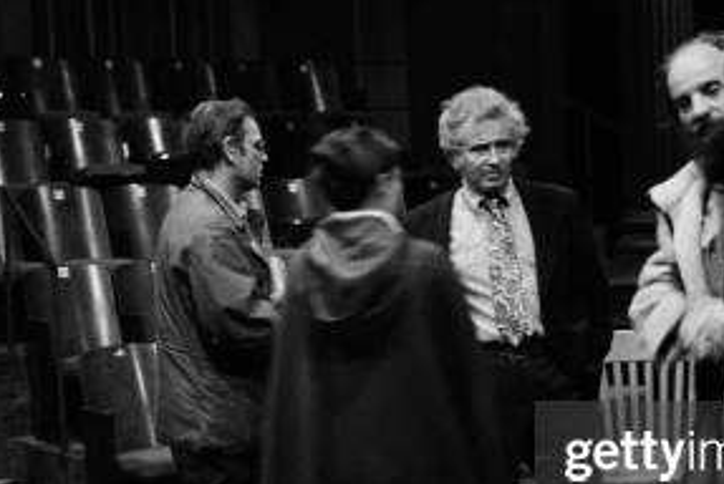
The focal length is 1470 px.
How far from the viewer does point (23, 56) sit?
9.27 meters

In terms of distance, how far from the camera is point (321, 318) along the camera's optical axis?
6.83ft

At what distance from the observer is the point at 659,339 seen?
2.26 m

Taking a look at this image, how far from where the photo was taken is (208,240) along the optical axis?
2.96 metres

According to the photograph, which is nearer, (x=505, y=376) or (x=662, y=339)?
(x=662, y=339)

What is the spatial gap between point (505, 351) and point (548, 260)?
0.71 feet

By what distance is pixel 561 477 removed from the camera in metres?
3.71

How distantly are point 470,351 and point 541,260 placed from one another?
3.34ft

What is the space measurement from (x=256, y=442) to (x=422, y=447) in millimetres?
984

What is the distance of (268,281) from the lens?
3097mm

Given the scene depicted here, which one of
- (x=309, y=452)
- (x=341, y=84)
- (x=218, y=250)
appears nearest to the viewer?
(x=309, y=452)

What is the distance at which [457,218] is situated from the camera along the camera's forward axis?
3154 mm

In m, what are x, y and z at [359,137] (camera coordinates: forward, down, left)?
(2.18, -0.16, 0.00)

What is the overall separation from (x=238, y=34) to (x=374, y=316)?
26.6ft

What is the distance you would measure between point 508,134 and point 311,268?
3.37ft

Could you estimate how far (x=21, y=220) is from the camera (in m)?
6.07

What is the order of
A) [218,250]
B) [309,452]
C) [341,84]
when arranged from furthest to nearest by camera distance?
[341,84] > [218,250] > [309,452]

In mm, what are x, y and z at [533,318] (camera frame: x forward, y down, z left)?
(3092, 163, -363)

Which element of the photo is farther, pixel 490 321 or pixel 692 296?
pixel 490 321

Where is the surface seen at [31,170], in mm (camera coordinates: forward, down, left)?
(6942, -336, 1551)

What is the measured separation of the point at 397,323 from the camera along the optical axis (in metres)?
2.08

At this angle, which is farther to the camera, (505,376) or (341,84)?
(341,84)

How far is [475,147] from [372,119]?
20.8ft
